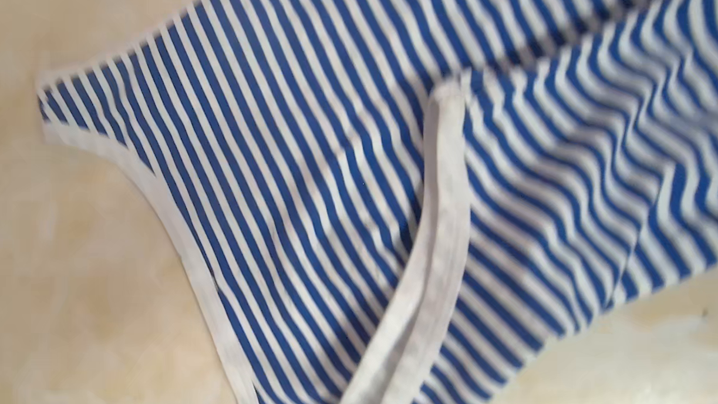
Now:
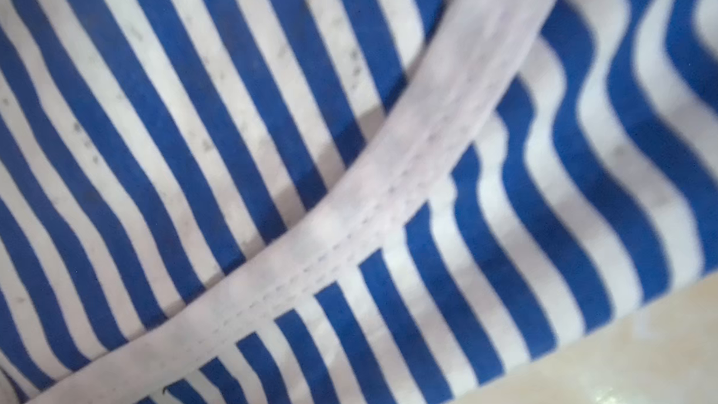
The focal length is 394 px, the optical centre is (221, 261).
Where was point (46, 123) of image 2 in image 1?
[264, 303]
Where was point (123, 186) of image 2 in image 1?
[286, 328]
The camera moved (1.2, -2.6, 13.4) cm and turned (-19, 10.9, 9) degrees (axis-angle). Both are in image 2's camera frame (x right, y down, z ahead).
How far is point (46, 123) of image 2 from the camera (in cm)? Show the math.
Match in image 1: (264, 303)
Lens distortion: small, but non-square pixels can throw off triangulation
Depth ≈ 7.2 cm
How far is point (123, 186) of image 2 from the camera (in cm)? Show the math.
Match in image 1: (286, 328)
Lens distortion: small
Corrected for the turn = (286, 328) rotated by (19, -10.9, -9) degrees = (209, 191)
Parallax in x = 209 - 123 = 86 px
Pixels from centre = 209 - 221 = -12 px
Depth = (focal length * move right - pixels from centre * move ahead) / parallax = (394 * 1.2 - (-12) * 13.4) / 86 = (472.8 - (-160.8)) / 86 = 633.6 / 86 = 7.4 cm
